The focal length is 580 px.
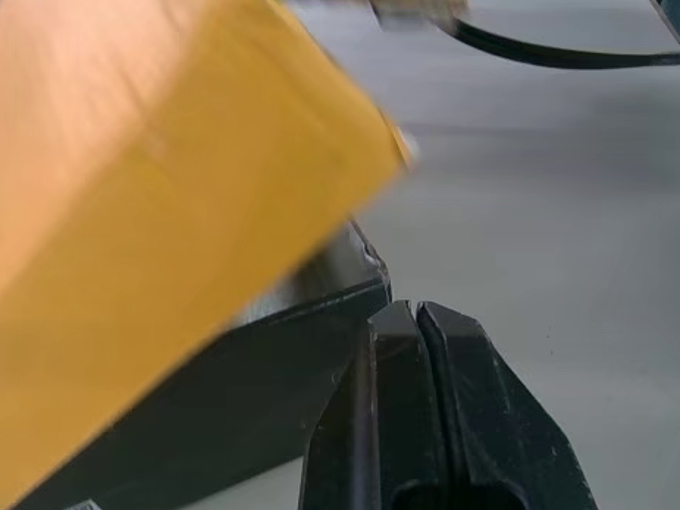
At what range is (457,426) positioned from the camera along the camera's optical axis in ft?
0.21

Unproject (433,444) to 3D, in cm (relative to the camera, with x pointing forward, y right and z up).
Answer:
(6.3, 1.0, -2.1)

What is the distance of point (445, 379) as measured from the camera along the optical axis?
0.07 m

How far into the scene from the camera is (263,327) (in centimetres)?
12.6

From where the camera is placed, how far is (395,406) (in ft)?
0.22

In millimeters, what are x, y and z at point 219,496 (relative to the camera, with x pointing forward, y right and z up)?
(173, -37, -74)

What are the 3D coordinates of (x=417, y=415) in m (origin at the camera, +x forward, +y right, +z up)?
(0.066, 0.009, -0.019)

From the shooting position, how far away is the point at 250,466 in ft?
0.56

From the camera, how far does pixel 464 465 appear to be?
6.0 cm

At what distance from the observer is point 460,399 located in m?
0.07

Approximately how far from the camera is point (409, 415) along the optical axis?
66mm

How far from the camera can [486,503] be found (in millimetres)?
59
